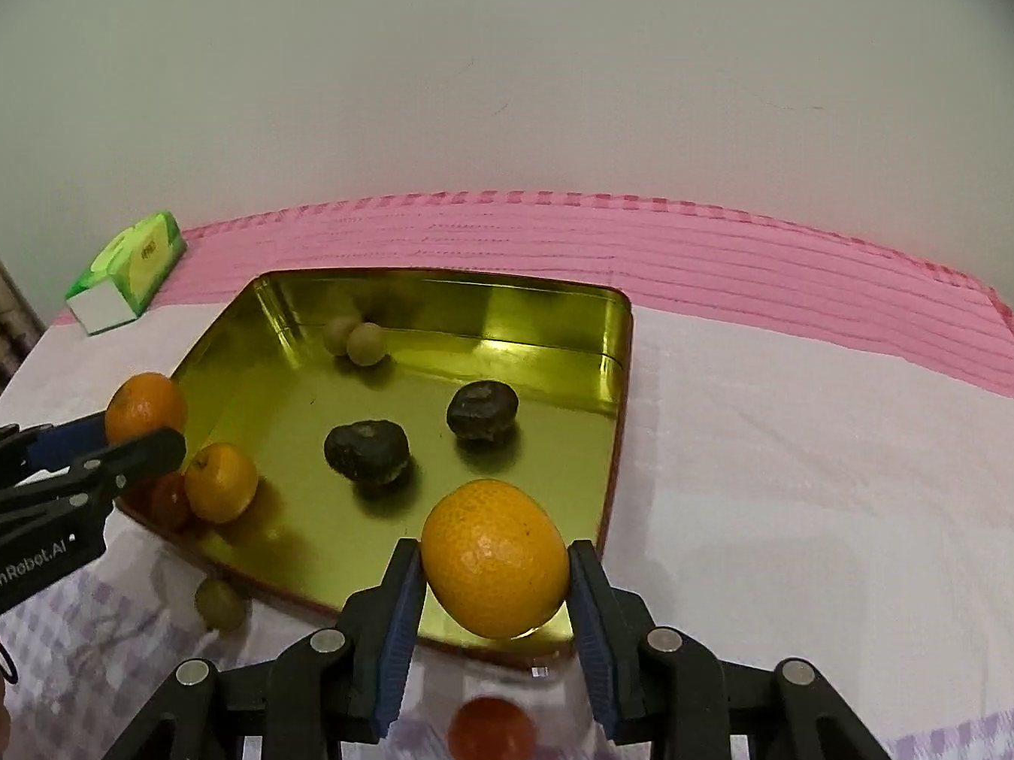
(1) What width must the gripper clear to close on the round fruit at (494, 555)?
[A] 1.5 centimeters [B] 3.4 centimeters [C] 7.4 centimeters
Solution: [B] 3.4 centimeters
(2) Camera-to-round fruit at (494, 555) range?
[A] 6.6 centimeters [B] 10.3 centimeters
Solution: [B] 10.3 centimeters
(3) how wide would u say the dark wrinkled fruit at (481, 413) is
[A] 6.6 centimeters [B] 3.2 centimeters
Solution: [B] 3.2 centimeters
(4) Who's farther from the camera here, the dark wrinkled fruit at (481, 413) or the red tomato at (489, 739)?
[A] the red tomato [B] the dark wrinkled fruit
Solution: [B] the dark wrinkled fruit
